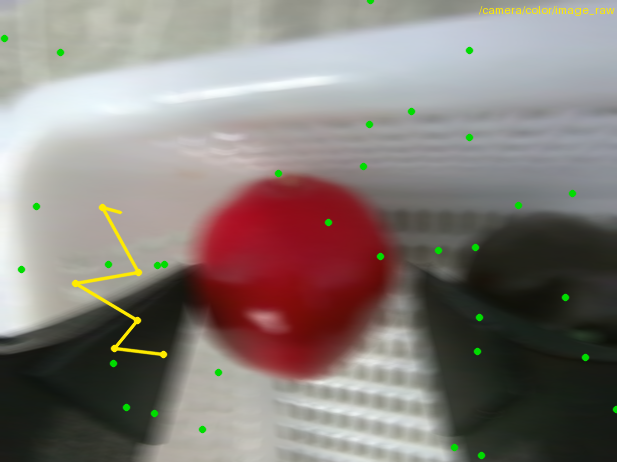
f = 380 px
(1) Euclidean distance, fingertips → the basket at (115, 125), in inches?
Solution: 3.3
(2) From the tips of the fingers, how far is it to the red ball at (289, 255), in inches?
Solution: 1.3
